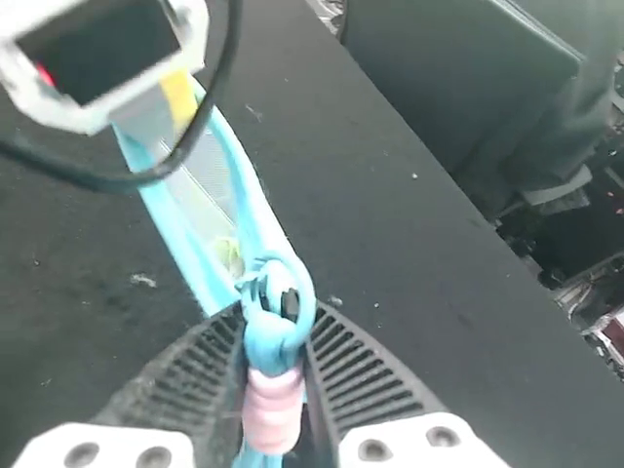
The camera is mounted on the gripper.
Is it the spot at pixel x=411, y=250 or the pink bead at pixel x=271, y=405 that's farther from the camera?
The spot at pixel x=411, y=250.
